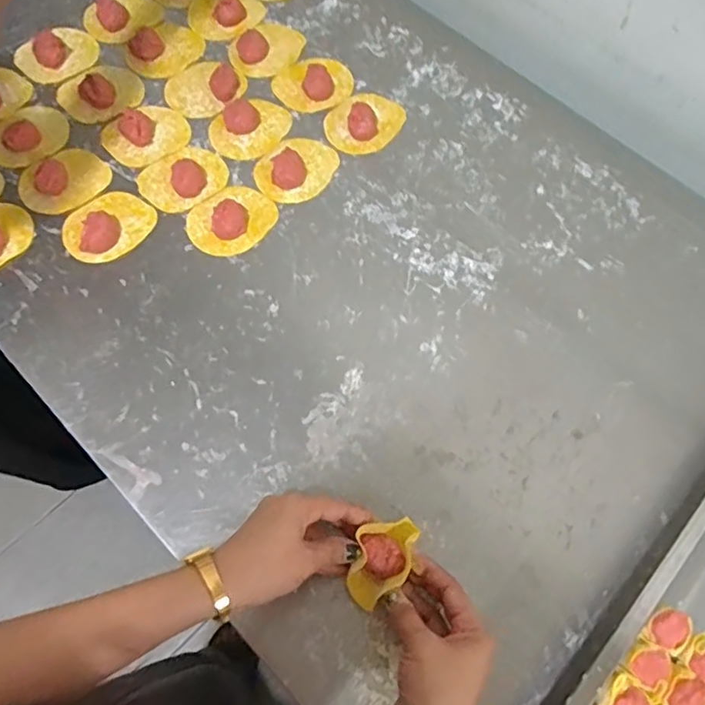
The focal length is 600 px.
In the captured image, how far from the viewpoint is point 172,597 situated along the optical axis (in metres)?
0.367

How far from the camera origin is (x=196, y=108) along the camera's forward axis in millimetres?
655

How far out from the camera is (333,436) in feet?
1.708

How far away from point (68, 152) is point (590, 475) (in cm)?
60.2

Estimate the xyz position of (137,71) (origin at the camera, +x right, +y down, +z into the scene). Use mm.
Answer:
(-239, -312, 669)

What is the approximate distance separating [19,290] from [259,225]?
234mm

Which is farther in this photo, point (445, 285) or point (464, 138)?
point (464, 138)

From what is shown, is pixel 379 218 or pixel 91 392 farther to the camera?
pixel 379 218

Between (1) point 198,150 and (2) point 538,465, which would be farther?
(1) point 198,150

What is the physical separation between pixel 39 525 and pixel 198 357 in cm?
92.9

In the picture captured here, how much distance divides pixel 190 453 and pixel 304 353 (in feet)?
0.435

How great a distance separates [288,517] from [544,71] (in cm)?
56.3

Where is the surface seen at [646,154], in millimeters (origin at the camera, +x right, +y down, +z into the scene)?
(313, -211, 640)

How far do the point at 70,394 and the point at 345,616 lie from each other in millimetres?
306

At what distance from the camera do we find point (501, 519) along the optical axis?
495mm

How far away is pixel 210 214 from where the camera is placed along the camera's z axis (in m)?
0.599

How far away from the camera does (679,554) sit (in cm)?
43.8

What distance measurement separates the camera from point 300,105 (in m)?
0.658

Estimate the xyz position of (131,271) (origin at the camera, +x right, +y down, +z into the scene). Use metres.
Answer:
(-0.214, -0.079, 0.584)

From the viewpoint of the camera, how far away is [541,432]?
523 mm

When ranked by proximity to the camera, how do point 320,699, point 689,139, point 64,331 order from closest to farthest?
1. point 320,699
2. point 64,331
3. point 689,139

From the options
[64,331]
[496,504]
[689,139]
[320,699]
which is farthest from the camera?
[689,139]

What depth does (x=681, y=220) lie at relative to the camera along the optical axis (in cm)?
60.9
